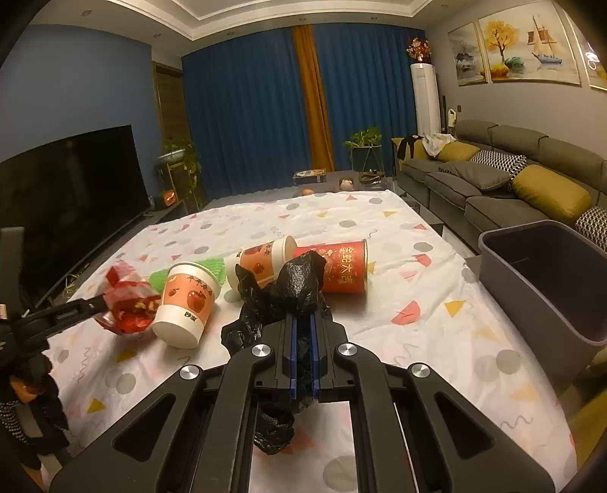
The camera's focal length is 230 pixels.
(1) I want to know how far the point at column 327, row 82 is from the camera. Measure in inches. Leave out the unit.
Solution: 100.9
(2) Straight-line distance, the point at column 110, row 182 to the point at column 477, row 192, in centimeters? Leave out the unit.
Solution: 265.8
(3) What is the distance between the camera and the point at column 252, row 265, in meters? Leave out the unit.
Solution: 0.258
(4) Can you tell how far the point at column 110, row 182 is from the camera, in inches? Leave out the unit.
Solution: 51.6
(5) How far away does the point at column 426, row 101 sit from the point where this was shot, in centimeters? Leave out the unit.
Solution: 231.3
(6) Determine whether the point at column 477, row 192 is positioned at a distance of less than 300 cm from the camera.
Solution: Yes
